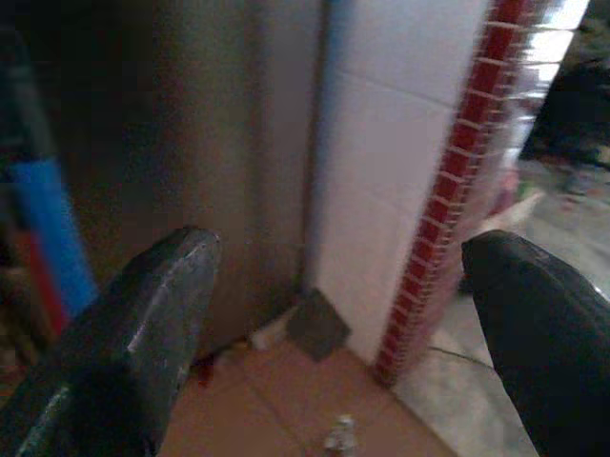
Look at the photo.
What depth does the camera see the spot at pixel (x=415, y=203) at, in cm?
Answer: The depth is 77.7 cm.
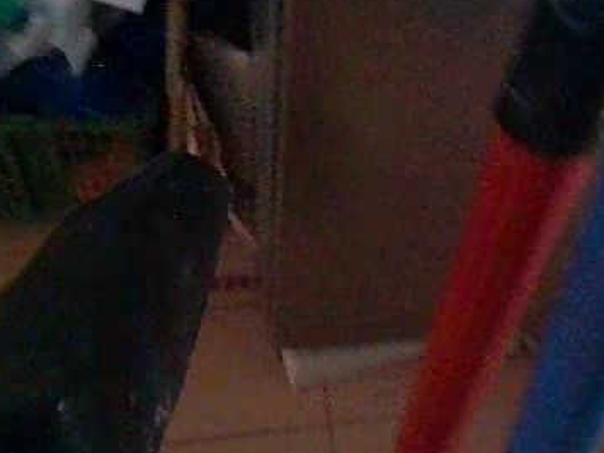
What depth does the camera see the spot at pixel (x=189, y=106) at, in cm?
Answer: The depth is 82.2 cm.
